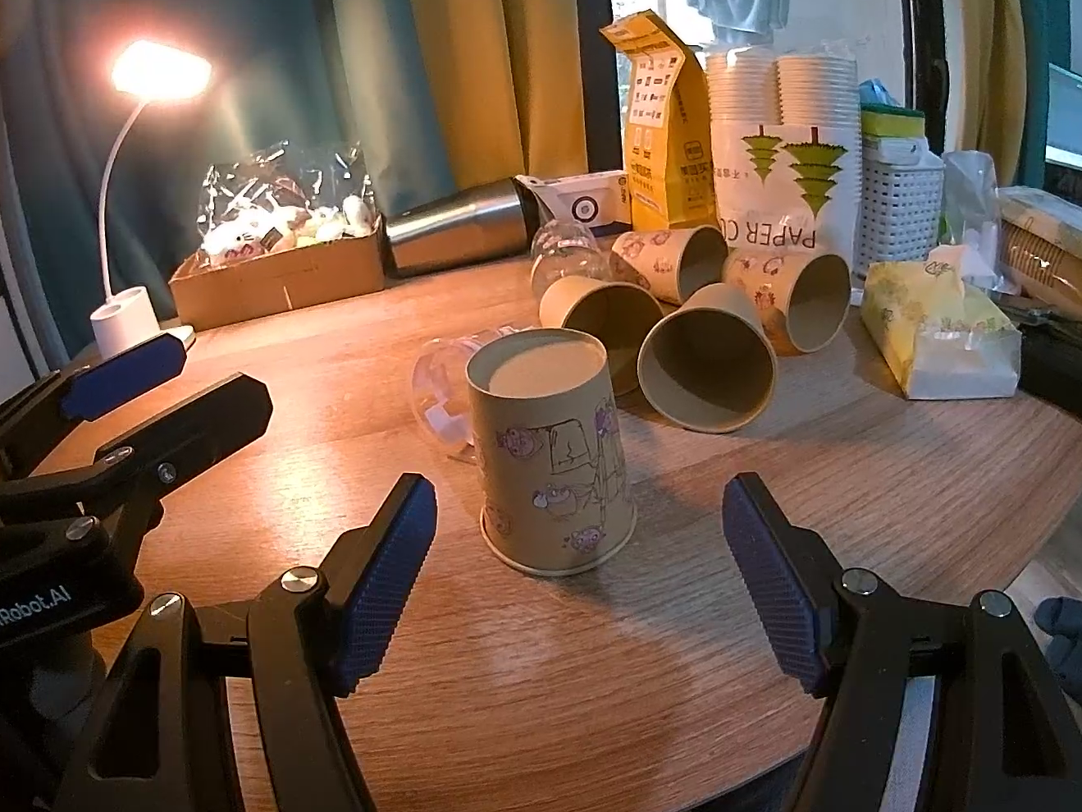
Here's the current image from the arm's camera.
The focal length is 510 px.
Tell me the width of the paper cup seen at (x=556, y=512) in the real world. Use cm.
about 5.4cm
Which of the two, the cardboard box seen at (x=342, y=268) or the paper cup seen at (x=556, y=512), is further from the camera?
the cardboard box
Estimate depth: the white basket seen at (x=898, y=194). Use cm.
about 37.1cm
